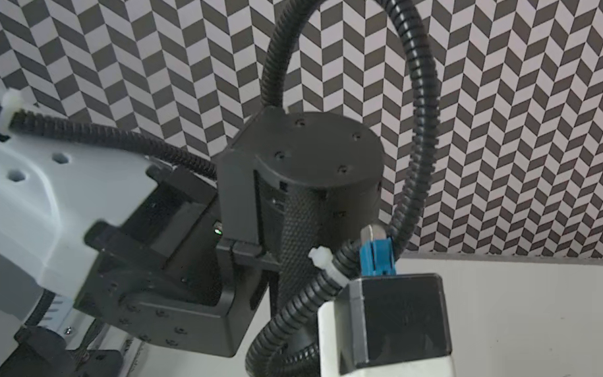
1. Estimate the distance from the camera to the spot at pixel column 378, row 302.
129 mm
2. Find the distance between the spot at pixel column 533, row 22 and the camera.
495 mm
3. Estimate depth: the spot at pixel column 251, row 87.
633 mm
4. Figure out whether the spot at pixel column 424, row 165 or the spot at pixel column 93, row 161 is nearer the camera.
the spot at pixel column 424, row 165
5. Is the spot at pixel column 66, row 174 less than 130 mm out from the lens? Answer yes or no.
no
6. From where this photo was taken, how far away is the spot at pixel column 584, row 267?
635 mm
